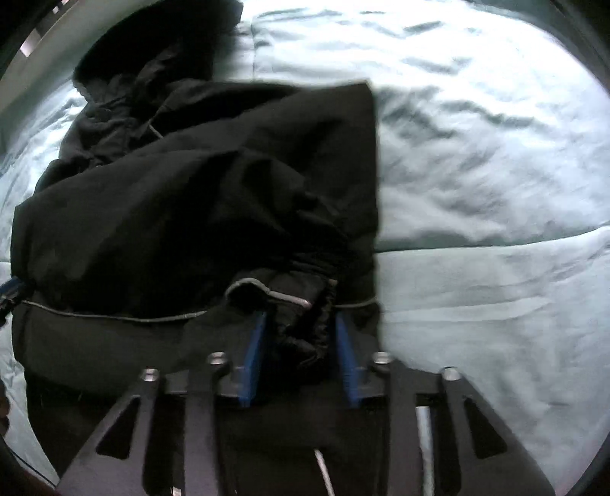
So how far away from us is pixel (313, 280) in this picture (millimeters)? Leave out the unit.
122
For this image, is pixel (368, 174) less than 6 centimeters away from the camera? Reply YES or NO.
NO
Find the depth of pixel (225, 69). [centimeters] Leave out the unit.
21.3
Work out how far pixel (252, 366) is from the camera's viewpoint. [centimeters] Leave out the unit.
7.4
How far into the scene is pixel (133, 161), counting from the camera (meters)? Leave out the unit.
0.112
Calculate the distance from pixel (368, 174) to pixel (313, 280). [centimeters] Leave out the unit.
7.3
